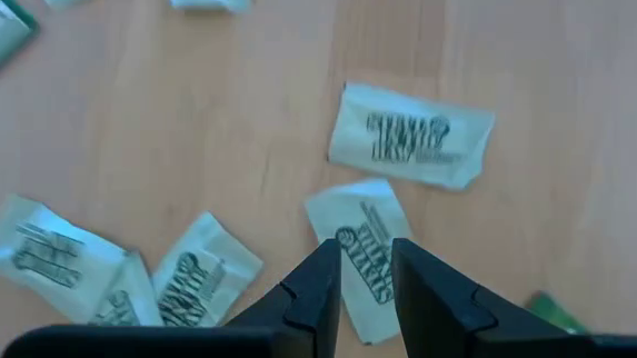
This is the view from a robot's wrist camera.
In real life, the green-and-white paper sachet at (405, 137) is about 6.2 cm long.
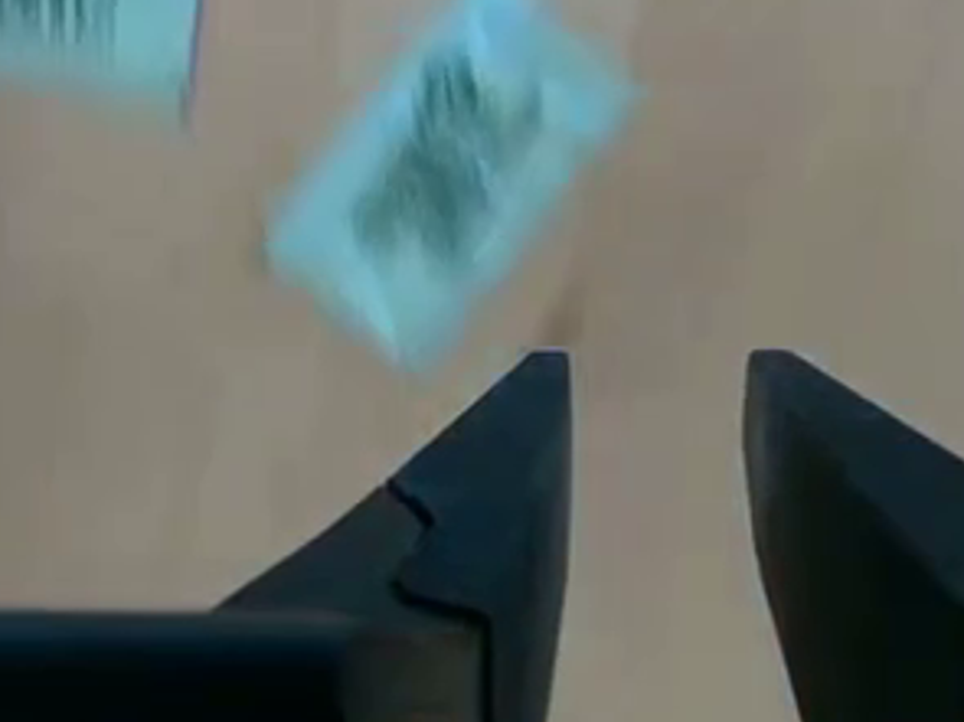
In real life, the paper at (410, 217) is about 6.0 cm long.
